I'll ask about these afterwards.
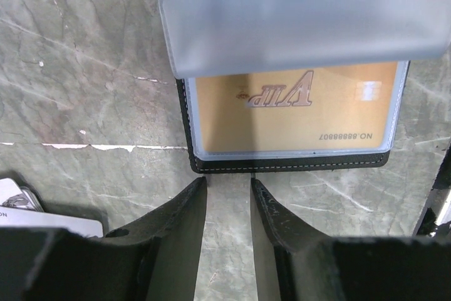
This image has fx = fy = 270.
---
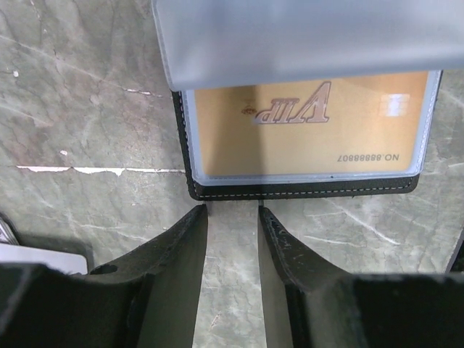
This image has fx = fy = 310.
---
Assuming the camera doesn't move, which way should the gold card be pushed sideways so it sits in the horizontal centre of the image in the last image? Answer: left
